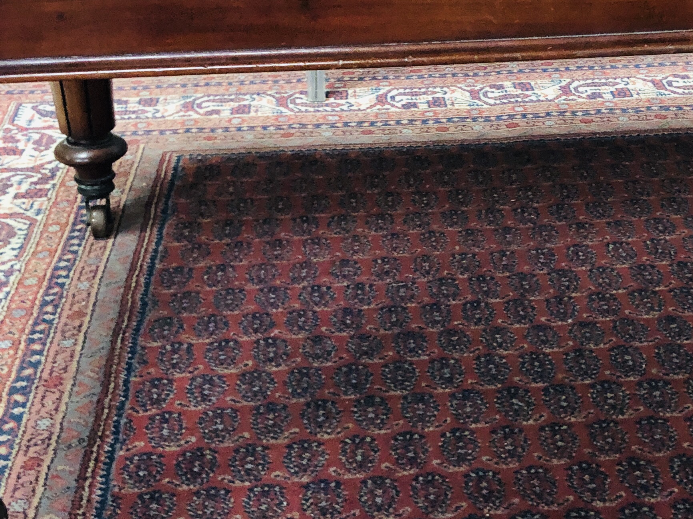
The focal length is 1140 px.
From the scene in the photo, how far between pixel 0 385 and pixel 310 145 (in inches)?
36.6

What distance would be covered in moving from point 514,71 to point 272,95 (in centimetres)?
61

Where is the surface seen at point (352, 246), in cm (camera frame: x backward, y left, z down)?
(-208, -1, -2)

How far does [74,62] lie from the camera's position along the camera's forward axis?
1096 millimetres

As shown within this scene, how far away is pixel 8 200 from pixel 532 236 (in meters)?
1.07

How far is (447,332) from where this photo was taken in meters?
1.82

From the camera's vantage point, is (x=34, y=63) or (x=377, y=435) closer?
(x=34, y=63)

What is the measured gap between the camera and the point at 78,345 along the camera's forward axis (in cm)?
189

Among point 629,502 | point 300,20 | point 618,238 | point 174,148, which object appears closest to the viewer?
point 300,20

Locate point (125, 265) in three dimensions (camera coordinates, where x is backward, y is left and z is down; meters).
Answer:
(-2.11, 0.39, 0.01)

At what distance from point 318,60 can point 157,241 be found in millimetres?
1128

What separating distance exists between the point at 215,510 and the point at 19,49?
0.67m

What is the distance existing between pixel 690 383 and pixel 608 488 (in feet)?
0.90

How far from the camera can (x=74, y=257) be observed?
216 centimetres

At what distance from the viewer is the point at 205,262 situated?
6.81ft

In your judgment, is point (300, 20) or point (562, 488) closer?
point (300, 20)

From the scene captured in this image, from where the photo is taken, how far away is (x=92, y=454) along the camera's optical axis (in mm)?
1633

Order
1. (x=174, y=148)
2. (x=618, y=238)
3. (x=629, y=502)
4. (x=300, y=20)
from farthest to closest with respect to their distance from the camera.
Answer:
(x=174, y=148) > (x=618, y=238) > (x=629, y=502) > (x=300, y=20)

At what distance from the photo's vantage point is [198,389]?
5.71ft

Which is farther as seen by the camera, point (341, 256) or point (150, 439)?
point (341, 256)

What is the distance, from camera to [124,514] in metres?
1.51

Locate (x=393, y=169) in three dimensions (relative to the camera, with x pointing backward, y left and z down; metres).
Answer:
(-2.35, -0.10, -0.19)

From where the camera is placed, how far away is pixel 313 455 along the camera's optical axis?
1.58 metres
